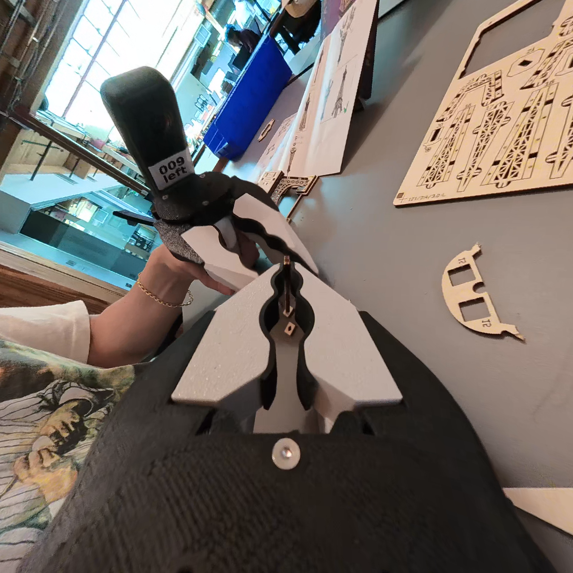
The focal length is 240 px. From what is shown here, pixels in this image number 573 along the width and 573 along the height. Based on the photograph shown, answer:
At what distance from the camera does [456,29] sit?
0.695ft

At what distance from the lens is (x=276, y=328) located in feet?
0.690

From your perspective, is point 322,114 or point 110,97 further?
point 322,114

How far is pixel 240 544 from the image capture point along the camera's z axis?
0.039 metres

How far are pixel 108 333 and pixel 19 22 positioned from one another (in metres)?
5.955

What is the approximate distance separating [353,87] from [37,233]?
6198 mm

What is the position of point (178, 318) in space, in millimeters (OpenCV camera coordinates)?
(-179, 53, 400)

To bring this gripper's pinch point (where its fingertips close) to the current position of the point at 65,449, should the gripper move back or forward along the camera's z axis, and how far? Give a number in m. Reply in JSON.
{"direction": "forward", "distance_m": 0.077}

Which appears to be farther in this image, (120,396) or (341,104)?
(120,396)

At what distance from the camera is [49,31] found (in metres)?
3.480

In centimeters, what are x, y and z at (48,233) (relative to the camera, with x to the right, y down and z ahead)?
(-437.7, -98.1, 442.6)

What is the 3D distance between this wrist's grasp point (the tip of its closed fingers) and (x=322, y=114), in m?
0.231

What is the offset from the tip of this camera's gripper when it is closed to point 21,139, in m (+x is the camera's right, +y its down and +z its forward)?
(-4.295, -2.368, 3.737)

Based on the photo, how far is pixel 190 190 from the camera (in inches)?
8.58

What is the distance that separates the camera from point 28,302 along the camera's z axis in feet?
2.577

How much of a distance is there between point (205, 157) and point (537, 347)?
1.772m

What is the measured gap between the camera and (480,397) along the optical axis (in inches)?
3.70

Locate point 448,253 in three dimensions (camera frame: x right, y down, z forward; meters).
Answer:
(0.087, -0.017, 0.128)

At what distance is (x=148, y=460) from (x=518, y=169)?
0.185 meters

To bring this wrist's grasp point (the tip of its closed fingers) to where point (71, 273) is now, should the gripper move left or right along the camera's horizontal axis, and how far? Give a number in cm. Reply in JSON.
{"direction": "left", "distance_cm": 80.8}

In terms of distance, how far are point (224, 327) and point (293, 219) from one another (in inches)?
8.55

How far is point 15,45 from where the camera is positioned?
11.255 ft

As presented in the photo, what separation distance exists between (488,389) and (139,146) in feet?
0.815

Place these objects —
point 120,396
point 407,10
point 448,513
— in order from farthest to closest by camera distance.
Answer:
1. point 407,10
2. point 120,396
3. point 448,513

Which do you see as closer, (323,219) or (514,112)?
(514,112)

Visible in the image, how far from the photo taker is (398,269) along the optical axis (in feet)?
0.482

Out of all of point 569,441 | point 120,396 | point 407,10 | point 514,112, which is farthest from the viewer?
point 407,10
